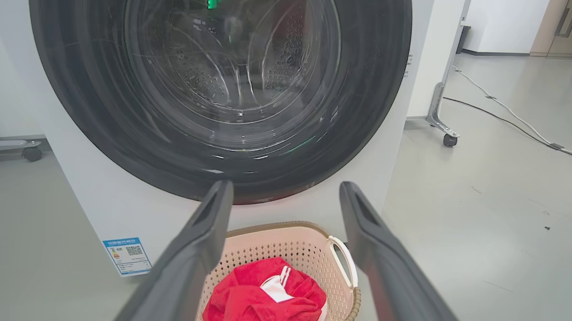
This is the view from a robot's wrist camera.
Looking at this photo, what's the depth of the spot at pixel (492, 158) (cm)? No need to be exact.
103 cm.
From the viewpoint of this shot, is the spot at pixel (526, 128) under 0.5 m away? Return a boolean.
False
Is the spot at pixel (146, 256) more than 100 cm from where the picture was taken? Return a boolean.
False
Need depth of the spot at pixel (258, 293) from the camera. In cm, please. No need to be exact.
45 cm.
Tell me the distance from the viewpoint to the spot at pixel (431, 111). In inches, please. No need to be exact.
47 in.
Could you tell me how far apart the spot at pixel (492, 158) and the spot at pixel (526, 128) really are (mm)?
508 mm.
